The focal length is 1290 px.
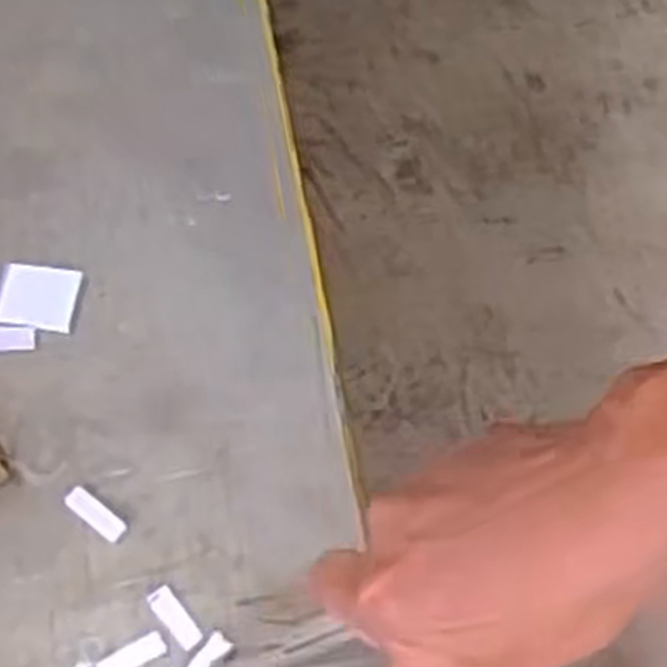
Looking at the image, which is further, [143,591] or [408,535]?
[143,591]

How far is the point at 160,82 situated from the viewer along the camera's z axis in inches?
22.47

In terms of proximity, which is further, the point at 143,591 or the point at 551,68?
the point at 551,68

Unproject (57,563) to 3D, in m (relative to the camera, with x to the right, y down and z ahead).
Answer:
(-0.104, 0.087, 0.482)

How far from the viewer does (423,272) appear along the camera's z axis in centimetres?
135.8

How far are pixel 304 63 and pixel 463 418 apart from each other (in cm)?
45.3

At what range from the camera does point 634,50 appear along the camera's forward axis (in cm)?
148.7

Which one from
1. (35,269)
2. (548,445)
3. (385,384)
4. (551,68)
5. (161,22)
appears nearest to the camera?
(548,445)

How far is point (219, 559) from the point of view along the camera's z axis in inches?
19.03

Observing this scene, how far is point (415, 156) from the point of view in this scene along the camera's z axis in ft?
4.662

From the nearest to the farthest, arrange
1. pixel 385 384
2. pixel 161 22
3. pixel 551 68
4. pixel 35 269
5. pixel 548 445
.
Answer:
pixel 548 445 → pixel 35 269 → pixel 161 22 → pixel 385 384 → pixel 551 68

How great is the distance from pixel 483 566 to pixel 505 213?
3.407 ft

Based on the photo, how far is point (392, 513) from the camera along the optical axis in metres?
0.408

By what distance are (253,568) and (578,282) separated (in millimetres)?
934

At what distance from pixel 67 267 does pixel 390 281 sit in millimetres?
844

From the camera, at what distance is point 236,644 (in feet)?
1.537

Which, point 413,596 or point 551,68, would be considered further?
point 551,68

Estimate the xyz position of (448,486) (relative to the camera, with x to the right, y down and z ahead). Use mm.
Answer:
(36, 48, 399)

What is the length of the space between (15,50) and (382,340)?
787 millimetres

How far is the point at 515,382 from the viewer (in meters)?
1.320

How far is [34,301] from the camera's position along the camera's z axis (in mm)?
522

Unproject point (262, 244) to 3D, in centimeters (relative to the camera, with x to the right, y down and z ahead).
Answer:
(-2.9, -3.6, 53.4)

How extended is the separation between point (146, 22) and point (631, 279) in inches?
34.65
